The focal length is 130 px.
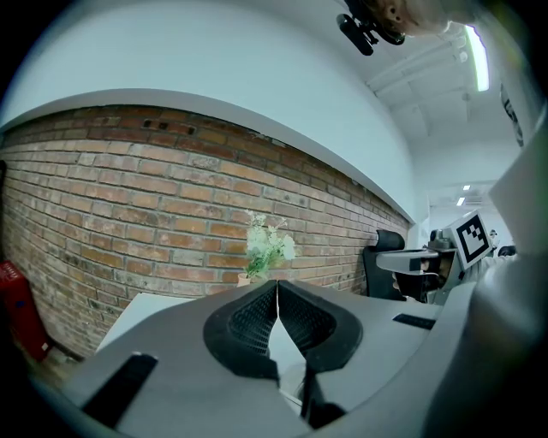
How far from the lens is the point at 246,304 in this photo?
62 millimetres

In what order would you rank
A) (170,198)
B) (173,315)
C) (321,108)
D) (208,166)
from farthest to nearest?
(321,108) > (208,166) > (170,198) > (173,315)

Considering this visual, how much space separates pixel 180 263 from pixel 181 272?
0.032 m

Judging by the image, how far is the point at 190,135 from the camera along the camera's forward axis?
15.09 inches

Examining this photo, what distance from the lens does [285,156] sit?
21.90 inches

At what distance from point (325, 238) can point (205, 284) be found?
0.601 m

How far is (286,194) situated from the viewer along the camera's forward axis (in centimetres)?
55.9

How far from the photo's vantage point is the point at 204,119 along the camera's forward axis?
1.310 ft

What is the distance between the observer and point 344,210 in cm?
73.8

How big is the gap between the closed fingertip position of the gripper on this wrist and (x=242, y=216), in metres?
0.391

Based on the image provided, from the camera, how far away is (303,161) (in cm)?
60.0

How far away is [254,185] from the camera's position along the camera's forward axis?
49.6cm

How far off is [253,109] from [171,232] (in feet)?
1.598

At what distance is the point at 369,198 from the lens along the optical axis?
89.2 cm

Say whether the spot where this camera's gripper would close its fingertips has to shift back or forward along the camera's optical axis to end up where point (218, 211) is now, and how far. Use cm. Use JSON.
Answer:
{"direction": "forward", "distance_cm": 32.8}

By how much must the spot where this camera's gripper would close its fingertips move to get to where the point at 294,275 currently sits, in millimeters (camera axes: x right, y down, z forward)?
(90, 219, 467)

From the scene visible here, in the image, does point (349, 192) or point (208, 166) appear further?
point (349, 192)

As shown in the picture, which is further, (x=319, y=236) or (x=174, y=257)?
(x=319, y=236)

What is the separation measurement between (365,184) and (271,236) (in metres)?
0.758

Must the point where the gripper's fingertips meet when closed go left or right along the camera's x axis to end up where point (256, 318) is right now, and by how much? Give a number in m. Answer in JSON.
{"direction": "left", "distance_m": 0.019}

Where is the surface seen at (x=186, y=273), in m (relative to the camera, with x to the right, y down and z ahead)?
(-0.308, 0.196, 0.382)

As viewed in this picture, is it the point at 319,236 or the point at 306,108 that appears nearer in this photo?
the point at 306,108

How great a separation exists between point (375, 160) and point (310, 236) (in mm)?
694

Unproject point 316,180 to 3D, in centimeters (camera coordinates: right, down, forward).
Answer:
(21.7, -18.9, 63.6)

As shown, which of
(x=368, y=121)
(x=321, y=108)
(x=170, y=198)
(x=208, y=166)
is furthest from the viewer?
(x=368, y=121)

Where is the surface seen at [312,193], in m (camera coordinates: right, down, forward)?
(0.187, -0.118, 0.622)

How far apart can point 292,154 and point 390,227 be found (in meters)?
1.391
